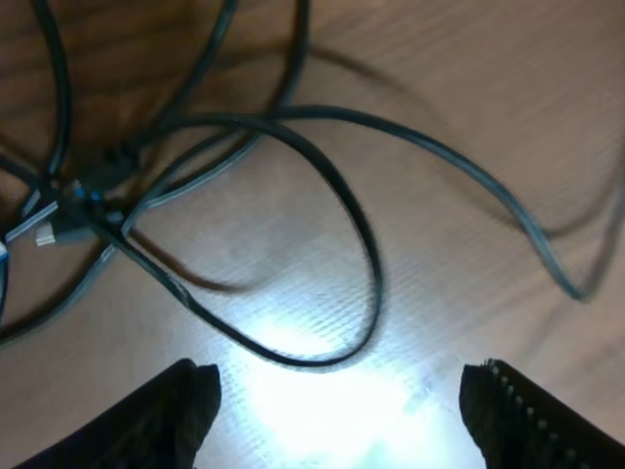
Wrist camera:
depth of the spot at pixel 481,30
Report lengths in centimeters.
=> 19.9 cm from the camera.
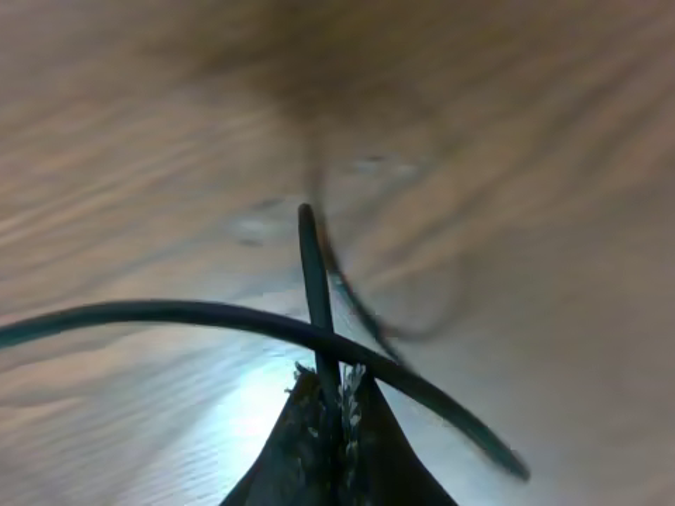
depth of the spot at pixel 45,85
Report lengths in centimeters.
=> 18.2 cm from the camera.
